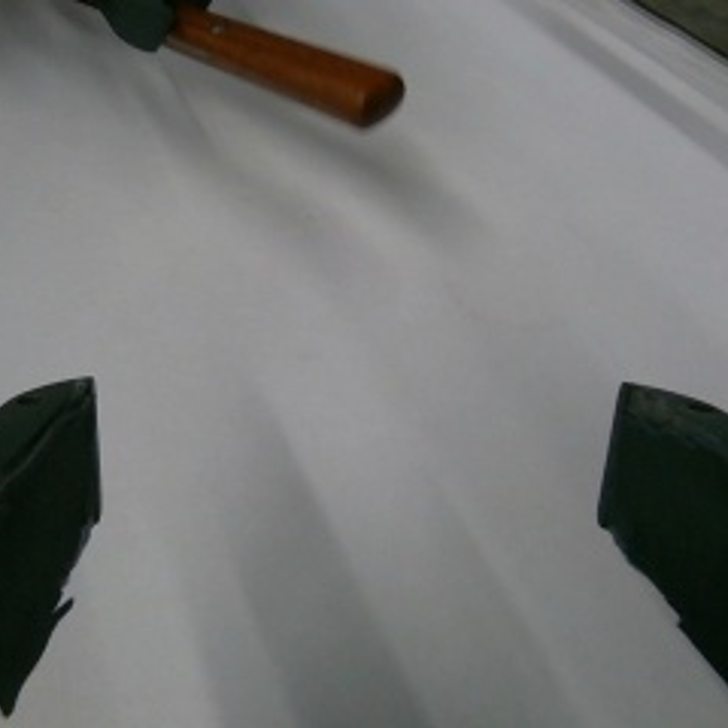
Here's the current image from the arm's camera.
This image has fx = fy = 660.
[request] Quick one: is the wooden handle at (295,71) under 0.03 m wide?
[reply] Yes.
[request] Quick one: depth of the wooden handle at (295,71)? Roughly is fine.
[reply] 0.17 m.
